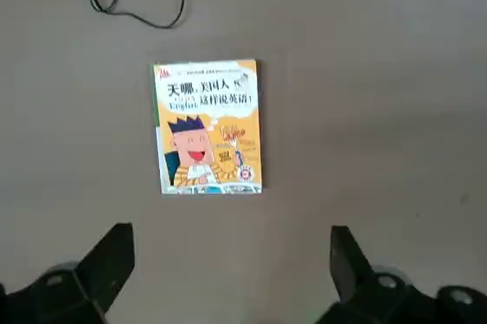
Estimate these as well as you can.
(1) Compared to 10 in, is the yellow book at (208, 126) wider? (yes/no)
Solution: No.
(2) The yellow book at (208, 126) — depth? Reply in plain English.
Solution: 22.7 in or so.
